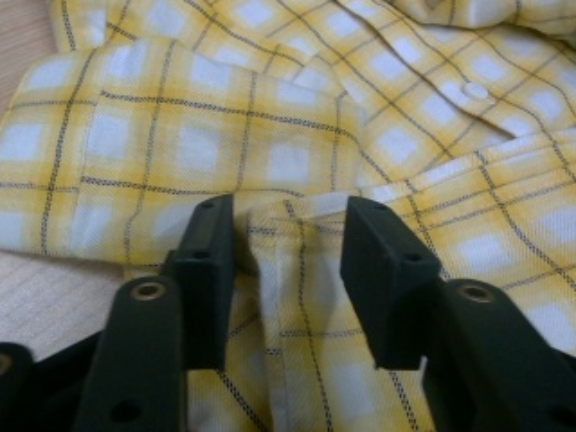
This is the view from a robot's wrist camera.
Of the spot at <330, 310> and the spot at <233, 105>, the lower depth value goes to the spot at <330, 310>.
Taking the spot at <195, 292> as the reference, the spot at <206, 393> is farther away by 3.6 cm.
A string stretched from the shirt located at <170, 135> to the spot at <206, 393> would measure 7.9 cm.
